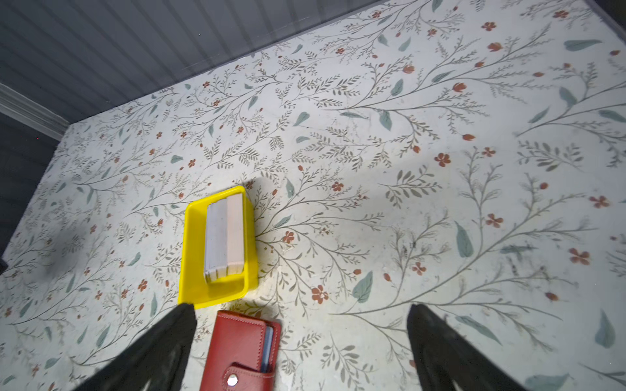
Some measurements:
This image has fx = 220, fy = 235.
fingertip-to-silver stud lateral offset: Left 0.07 meters.
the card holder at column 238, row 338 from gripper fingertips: 0.19 meters.
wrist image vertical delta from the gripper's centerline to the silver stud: Down 0.17 meters.
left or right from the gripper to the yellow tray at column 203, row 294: Left.
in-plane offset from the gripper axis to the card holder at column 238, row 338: Left 0.07 meters and down 0.16 meters.
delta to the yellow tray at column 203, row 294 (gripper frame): Left 0.13 meters, down 0.15 meters and forward 0.14 meters.
